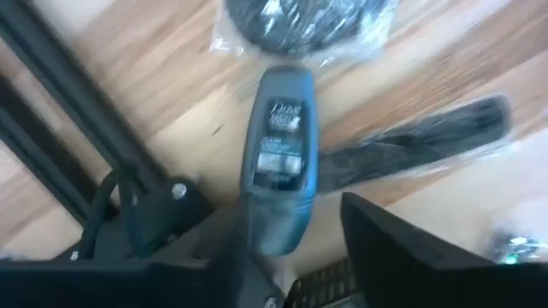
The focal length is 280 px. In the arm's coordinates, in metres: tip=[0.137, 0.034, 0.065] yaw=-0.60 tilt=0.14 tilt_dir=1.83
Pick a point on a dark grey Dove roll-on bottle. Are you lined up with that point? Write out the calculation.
Dark grey Dove roll-on bottle: at (280, 158)
Going straight down, the gripper lands at: (303, 170)
Error right in the picture ~ -0.013 m
Error up in the picture ~ 0.007 m
Picture right, in the arm's axes = (cos(yaw), sin(yaw)) = (cos(-0.60), sin(-0.60)) = (0.825, -0.565)
Picture up, in the arm's axes = (-sin(yaw), cos(yaw)) = (0.565, 0.825)
Move = error right * picture right + error up * picture up = -0.013 * (0.825, -0.565) + 0.007 * (0.565, 0.825) = (-0.007, 0.013) m
Goal = tip + move = (0.137, 0.034) + (-0.007, 0.013) = (0.130, 0.047) m
Distance to move = sqrt((-0.007)**2 + 0.013**2) = 0.015 m
Lined up (within 0.02 m)? 0.015 < 0.02, so yes
